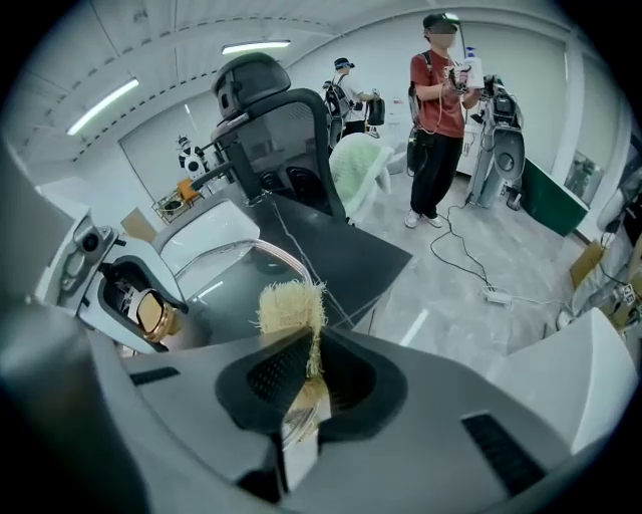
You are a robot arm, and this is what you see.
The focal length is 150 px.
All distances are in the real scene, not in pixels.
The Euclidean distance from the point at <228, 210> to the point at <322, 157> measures 15.6 in.
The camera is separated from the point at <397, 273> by 6.0 in.
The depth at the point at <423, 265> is 38.0 in.
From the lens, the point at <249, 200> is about 14.6 in away.
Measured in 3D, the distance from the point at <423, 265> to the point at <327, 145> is 39.3 in.
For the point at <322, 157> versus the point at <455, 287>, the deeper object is the point at <455, 287>.
